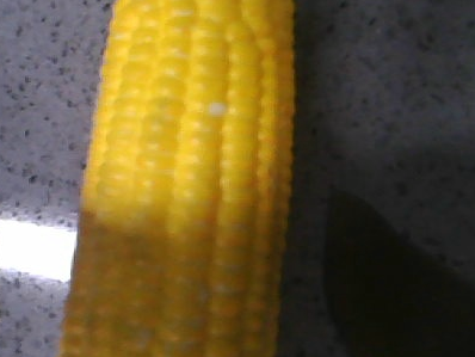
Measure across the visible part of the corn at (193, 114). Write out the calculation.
Physical size: about 4.3 cm
Edge pixels: (98, 106), (292, 124)
Size in the image = sqrt((292 - 98)^2 + (124 - 106)^2) = 195 px
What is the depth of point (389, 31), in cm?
15.7
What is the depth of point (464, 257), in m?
0.147
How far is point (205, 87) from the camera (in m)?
0.122
